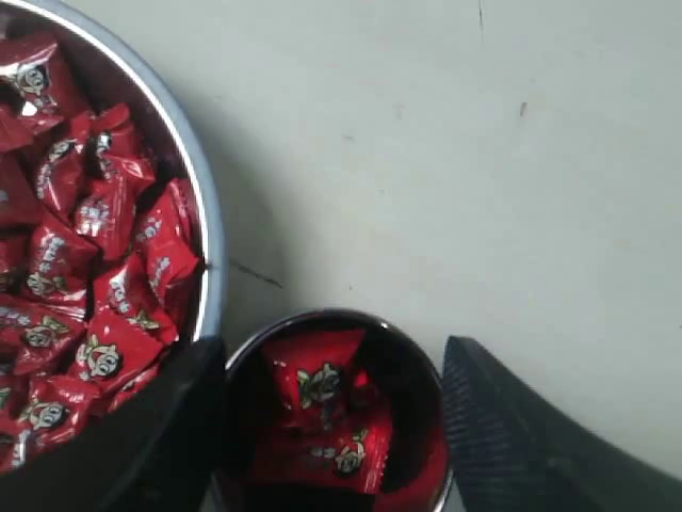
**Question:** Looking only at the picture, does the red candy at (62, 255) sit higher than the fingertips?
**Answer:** yes

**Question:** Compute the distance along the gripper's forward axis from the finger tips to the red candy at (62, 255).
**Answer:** ~8 cm

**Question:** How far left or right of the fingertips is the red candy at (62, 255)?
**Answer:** left by 10 cm

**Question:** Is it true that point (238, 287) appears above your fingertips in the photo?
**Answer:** yes

